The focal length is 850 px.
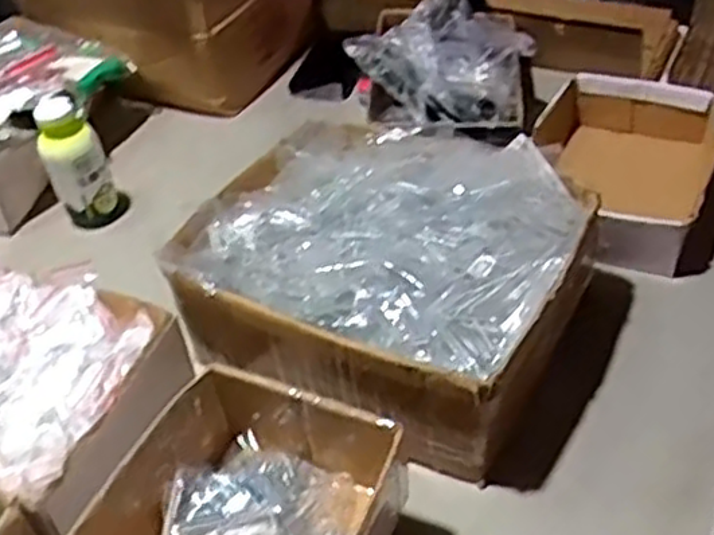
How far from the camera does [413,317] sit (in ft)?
2.154

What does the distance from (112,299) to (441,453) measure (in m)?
0.304

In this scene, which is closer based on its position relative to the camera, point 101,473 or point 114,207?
point 101,473

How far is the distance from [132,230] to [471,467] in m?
0.488

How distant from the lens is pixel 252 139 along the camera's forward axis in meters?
1.000

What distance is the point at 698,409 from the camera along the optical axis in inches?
27.57

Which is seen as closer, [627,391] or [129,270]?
[627,391]

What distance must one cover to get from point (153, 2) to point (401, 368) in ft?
2.006

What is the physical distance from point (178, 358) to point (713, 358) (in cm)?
46.3

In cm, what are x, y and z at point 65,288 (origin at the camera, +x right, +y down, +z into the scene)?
(-24.2, 1.7, 71.8)

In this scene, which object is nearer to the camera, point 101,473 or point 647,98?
point 101,473

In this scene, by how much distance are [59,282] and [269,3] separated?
49.3 cm

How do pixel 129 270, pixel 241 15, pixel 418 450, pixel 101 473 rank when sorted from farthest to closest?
pixel 241 15 → pixel 129 270 → pixel 418 450 → pixel 101 473

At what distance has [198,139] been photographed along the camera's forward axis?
40.34 inches

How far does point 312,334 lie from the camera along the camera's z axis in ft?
2.155

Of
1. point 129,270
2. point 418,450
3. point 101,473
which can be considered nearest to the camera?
point 101,473

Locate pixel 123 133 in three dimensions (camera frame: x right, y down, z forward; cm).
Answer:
(-29.5, -16.9, 108.8)

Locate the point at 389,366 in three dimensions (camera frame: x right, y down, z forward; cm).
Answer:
(2.4, 7.2, 62.3)

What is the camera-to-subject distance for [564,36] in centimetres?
102.7

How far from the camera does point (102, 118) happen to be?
107.8 cm

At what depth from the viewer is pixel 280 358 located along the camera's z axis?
2.295 feet

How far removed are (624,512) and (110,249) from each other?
1.954 feet

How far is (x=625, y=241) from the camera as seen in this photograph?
2.598ft
